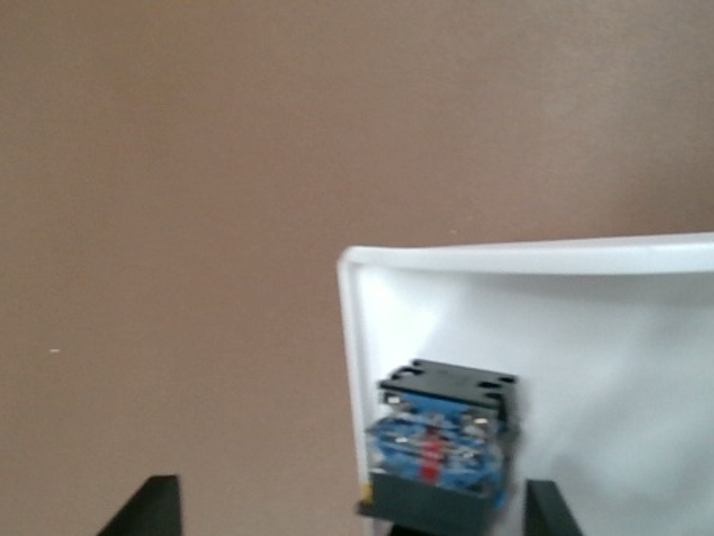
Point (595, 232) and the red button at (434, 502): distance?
18.0 cm
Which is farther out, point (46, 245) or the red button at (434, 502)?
point (46, 245)
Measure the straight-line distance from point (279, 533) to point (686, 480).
28.8 cm
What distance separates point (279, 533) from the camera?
40.1 cm
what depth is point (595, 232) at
29.3 cm
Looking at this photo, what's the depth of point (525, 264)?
14.6 cm
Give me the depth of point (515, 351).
19.6 cm
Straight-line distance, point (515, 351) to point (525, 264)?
5.9 cm
